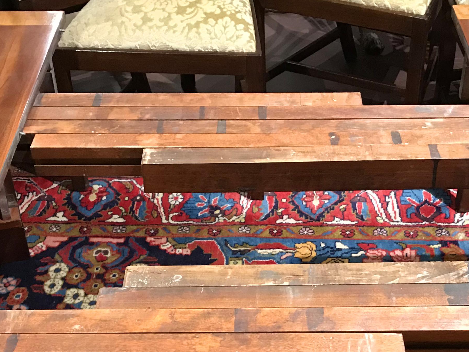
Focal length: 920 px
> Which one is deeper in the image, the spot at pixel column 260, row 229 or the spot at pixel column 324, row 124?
The spot at pixel column 260, row 229 sits farther back.
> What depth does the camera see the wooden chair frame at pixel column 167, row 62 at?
Close to 7.6 ft.
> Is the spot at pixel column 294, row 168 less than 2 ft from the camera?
no
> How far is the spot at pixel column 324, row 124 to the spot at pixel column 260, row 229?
About 2.8 ft apart.
